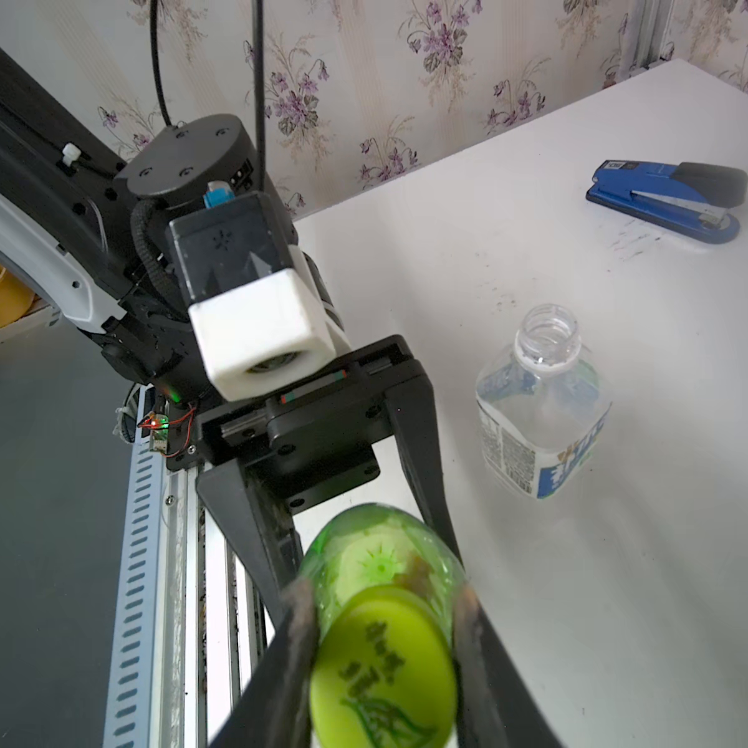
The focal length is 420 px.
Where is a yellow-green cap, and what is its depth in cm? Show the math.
Location: (384, 684)
Endpoints: (313, 666), (453, 666)
Size in pixels = 453 - 313 = 140 px
True size ~ 2.5 cm
Distance = focal length * true size / size in pixels = 420 * 2.5 / 140 = 7.5 cm
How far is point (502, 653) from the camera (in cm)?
7.4
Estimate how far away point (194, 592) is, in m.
0.381
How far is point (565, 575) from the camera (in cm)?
31.5
